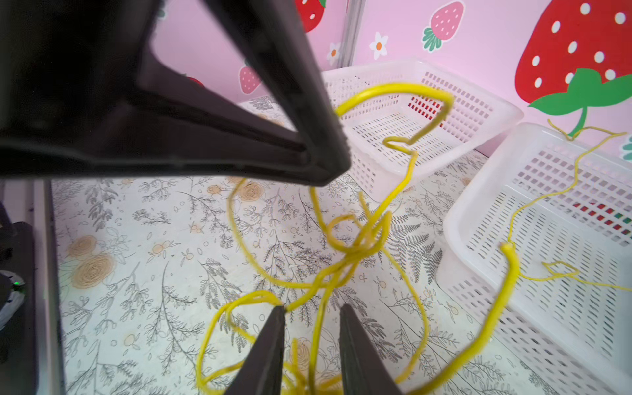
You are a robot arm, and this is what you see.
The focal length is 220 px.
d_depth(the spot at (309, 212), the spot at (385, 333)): 9.3 centimetres
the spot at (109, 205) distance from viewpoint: 31.1 centimetres
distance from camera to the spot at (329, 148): 6.2 centimetres
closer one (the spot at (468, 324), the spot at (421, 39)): the spot at (468, 324)
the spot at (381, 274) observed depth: 28.8 centimetres
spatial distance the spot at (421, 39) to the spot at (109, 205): 70.0 centimetres
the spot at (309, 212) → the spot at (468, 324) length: 23.6 centimetres
